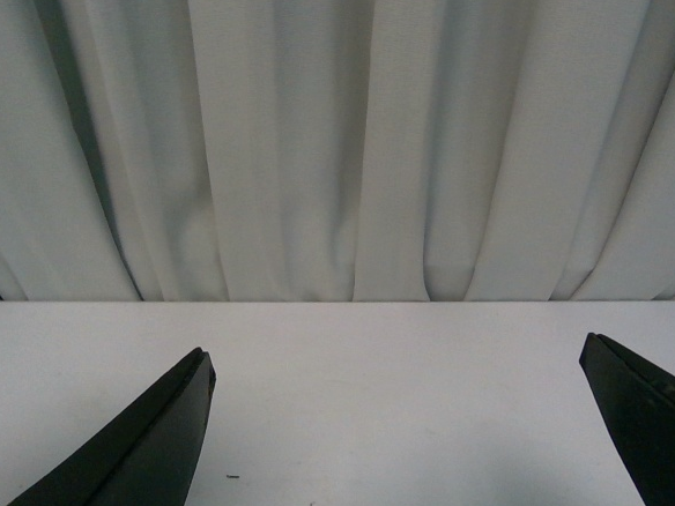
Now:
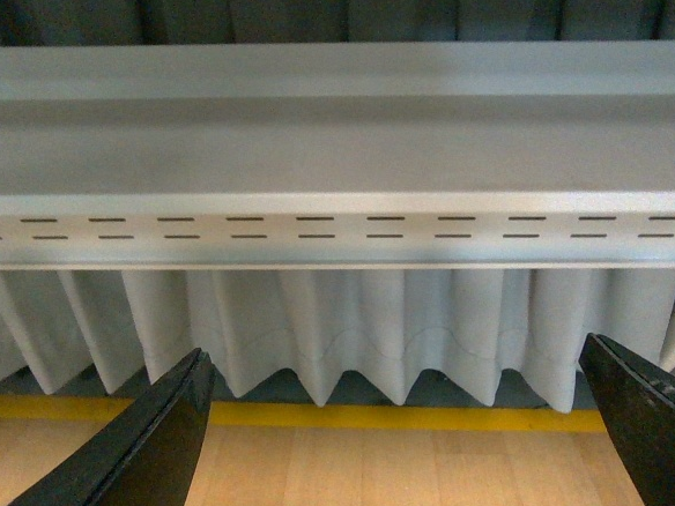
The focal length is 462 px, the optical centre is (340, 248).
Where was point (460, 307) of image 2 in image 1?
hidden
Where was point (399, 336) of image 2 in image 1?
hidden
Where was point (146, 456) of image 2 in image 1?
on the gripper
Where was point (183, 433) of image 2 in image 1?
on the gripper
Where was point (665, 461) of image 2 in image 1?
on the gripper
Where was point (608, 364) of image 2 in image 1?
on the gripper
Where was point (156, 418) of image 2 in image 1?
on the gripper
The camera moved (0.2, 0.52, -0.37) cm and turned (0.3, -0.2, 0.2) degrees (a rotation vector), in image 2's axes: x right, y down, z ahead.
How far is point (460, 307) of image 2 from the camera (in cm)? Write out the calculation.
Match in image 1: hidden, so can't triangulate
Depth by eye ~ 75.1 cm
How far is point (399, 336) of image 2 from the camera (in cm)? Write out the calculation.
Match in image 1: hidden, so can't triangulate
Depth by eye ~ 76.0 cm
